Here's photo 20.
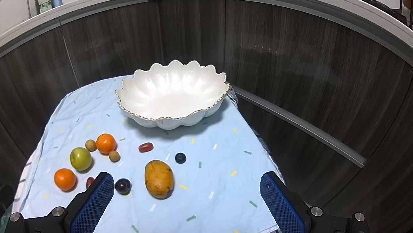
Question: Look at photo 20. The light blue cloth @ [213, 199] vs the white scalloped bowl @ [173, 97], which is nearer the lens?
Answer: The light blue cloth.

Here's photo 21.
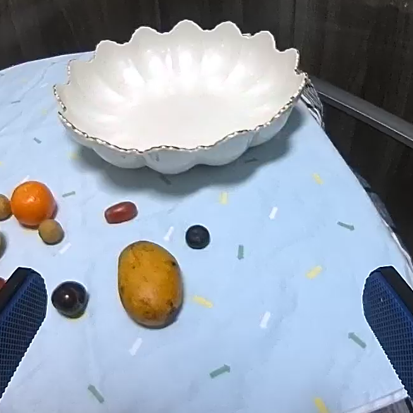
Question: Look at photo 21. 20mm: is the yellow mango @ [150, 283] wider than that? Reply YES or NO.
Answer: YES.

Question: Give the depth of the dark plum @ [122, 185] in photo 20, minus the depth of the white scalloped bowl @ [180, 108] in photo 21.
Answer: -213mm.

